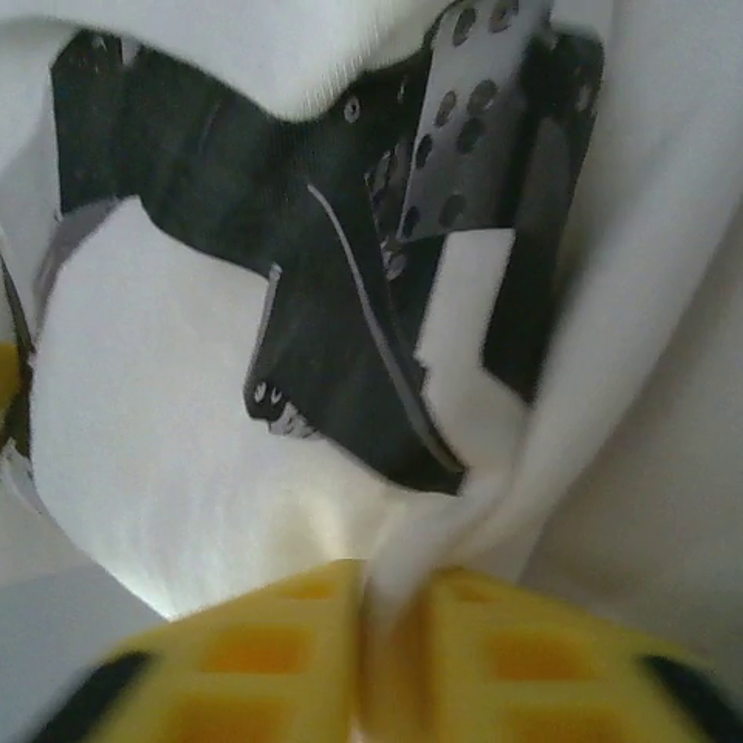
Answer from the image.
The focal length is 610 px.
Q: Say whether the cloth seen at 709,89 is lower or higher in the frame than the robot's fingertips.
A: Higher
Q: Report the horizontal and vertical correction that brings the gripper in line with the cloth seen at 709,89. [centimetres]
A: Right by 4.2 cm, then up by 7.0 cm
